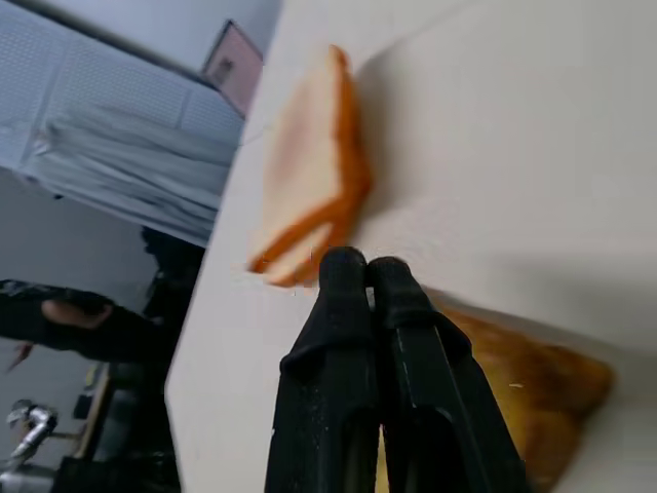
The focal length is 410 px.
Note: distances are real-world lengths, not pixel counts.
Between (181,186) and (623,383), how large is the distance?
1284mm

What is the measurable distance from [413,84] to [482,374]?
19.2cm

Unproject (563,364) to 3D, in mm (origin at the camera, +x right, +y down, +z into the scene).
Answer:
(59, 29, 98)

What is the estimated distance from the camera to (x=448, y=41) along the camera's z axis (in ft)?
0.668

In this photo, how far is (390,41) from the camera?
10.09 inches

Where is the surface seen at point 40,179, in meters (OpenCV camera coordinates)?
(-0.807, -0.193, 1.136)

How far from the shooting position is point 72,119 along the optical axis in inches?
45.09

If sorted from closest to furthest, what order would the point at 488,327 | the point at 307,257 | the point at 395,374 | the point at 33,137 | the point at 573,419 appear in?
the point at 395,374
the point at 573,419
the point at 488,327
the point at 307,257
the point at 33,137

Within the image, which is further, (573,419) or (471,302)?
(471,302)

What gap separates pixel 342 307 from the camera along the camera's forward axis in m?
0.072

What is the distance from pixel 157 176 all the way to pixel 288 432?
4.252ft

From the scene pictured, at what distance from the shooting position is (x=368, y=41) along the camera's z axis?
0.285 metres

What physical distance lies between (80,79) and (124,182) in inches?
12.11

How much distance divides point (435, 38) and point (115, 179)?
1.200 meters

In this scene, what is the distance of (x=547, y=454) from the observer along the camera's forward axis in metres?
0.098

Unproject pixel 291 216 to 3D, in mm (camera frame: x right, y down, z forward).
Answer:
(-18, -17, 227)

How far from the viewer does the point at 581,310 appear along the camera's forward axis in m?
0.110

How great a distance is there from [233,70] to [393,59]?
79.5 centimetres

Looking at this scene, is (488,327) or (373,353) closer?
(373,353)

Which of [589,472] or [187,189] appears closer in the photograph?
[589,472]

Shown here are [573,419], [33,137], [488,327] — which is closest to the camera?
[573,419]

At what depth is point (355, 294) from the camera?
76 millimetres

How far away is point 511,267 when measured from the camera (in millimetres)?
132
